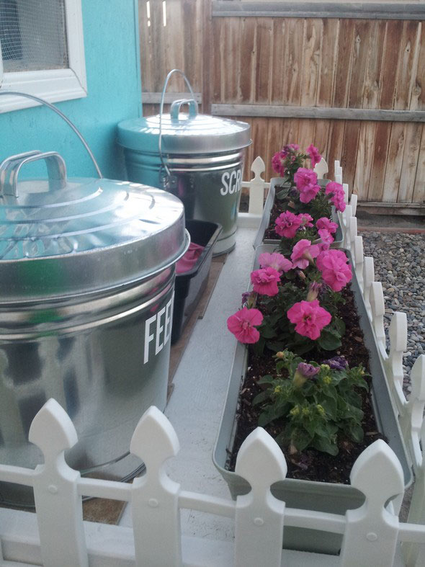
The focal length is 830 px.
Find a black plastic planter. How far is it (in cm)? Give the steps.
Pixel: (193, 277)
Opposite edges: (173, 343), (207, 222)
Span in pixels = √((207 − 173)² + (343 − 222)²) = 126 px
Real span ≈ 26.3 cm
Depth = focal length × real span ÷ span in pixels = 830 × 26.3 ÷ 126 = 173.2 cm
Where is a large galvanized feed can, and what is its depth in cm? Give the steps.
Pixel: (190, 162)
Opposite edges: (134, 119), (238, 207)
Span in pixels = √((238 − 134)² + (207 − 119)²) = 136 px
Real span ≈ 32.7 cm
Depth = focal length × real span ÷ span in pixels = 830 × 32.7 ÷ 136 = 199.6 cm
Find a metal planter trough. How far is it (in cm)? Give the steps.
Pixel: (312, 489)
Opposite edges: (294, 547), (349, 253)
Span in pixels = √((349 − 294)² + (547 − 253)²) = 299 px
Real span ≈ 44.3 cm
Depth = focal length × real span ÷ span in pixels = 830 × 44.3 ÷ 299 = 123.0 cm
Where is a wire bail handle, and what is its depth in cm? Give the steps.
Pixel: (173, 117)
Opposite edges: (162, 184), (182, 72)
Span in pixels = √((182 − 162)² + (184 − 72)²) = 114 px
Real span ≈ 28.2 cm
Depth = focal length × real span ÷ span in pixels = 830 × 28.2 ÷ 114 = 205.3 cm
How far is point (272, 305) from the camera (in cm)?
151.5
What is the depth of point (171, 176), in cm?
197.7
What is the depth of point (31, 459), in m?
1.273
